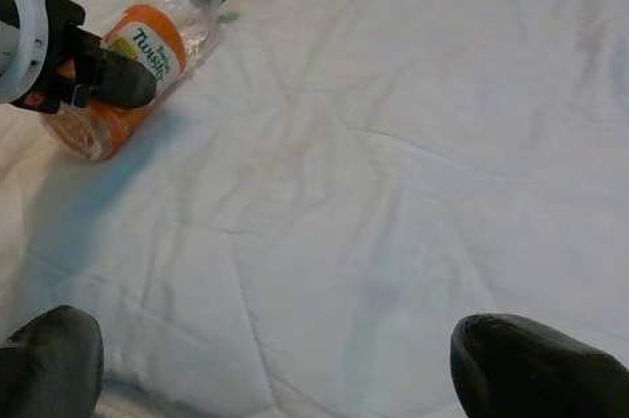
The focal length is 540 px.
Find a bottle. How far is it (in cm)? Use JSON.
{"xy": [164, 32], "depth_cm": 36.2}
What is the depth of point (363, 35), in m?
0.392
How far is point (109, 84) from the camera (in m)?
0.311
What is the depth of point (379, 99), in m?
0.342
